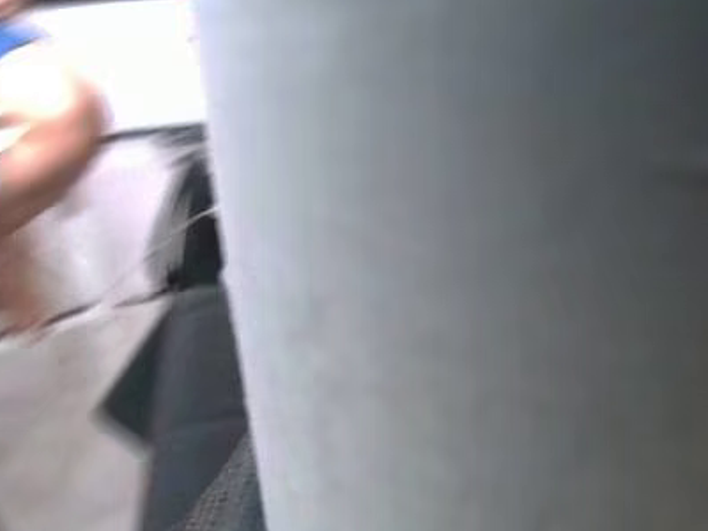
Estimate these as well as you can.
Query: Work out how far the point at (466, 222) is from the camera's viewpoint.
Result: 52 mm.
Query: If I drew a straight line from the point at (429, 206) to the point at (439, 277), how long would it be?
Result: 5 mm.
Query: The point at (436, 501) and the point at (466, 222): distance?
Result: 23 mm.
Query: How far does the camera sit from the point at (285, 344)?
Result: 61 mm.
Query: Find out if the point at (436, 501) is farther than 30 mm from the camera
Write 1 for yes and 0 for no.
Result: 1
